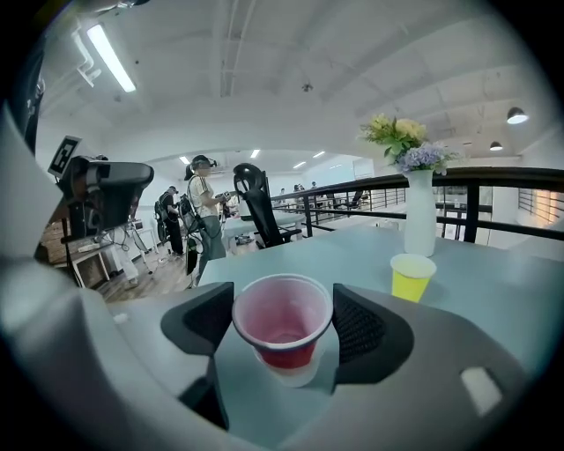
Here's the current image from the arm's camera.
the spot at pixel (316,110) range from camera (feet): 10
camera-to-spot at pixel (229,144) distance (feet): 8
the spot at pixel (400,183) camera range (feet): 2
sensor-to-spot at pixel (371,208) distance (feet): 14
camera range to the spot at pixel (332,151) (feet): 11
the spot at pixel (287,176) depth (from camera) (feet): 17
